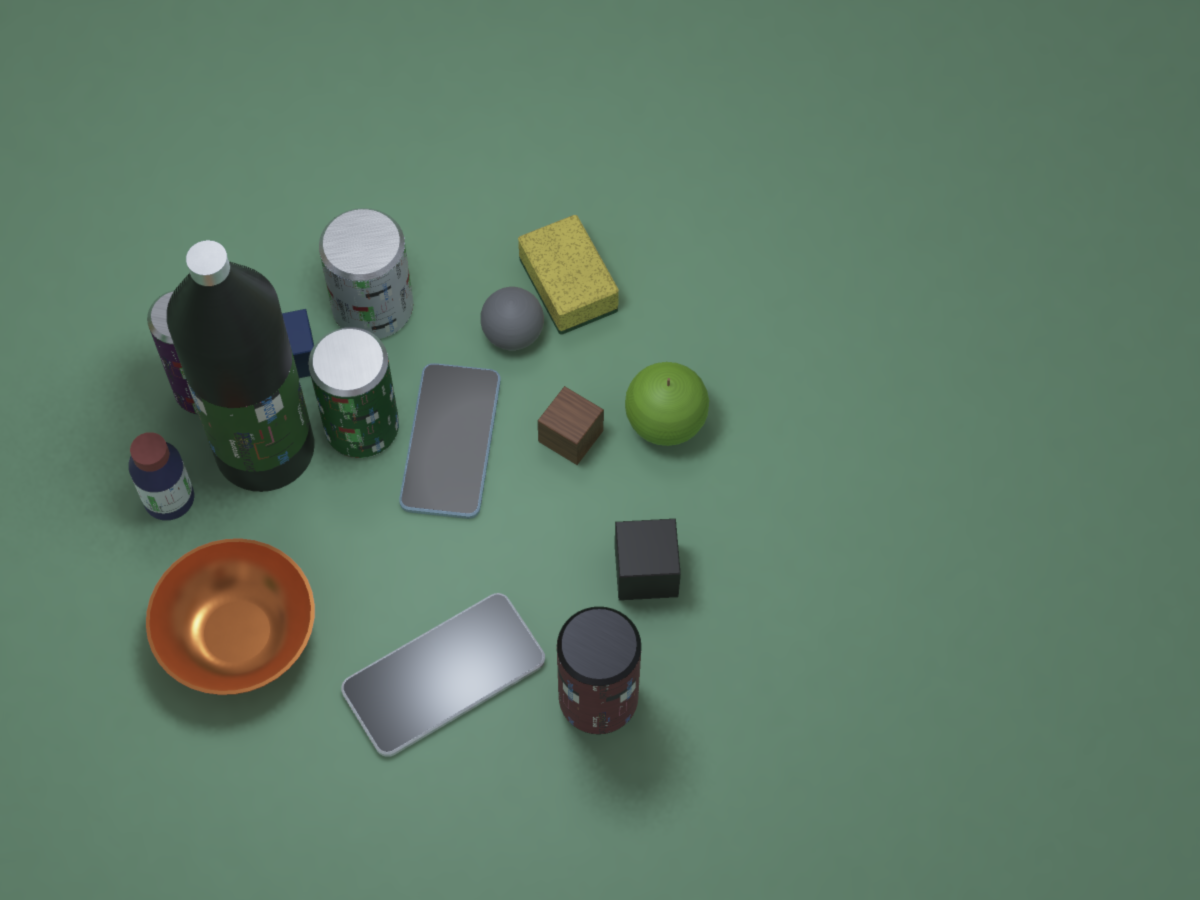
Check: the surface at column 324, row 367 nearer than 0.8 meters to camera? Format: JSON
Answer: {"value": false}
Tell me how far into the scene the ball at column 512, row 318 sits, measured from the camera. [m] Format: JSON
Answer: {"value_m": 1.83}
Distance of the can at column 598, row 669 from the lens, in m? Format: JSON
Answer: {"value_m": 1.61}
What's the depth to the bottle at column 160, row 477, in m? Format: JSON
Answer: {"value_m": 1.73}
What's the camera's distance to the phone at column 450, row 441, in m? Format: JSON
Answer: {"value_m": 1.82}
